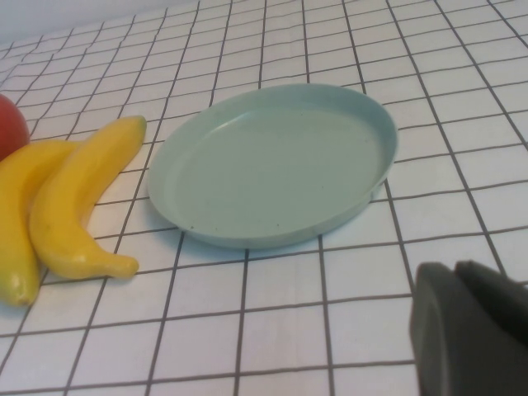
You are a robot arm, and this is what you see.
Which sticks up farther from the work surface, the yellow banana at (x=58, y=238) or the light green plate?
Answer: It's the yellow banana.
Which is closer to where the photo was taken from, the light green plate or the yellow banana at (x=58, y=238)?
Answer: The closer one is the yellow banana.
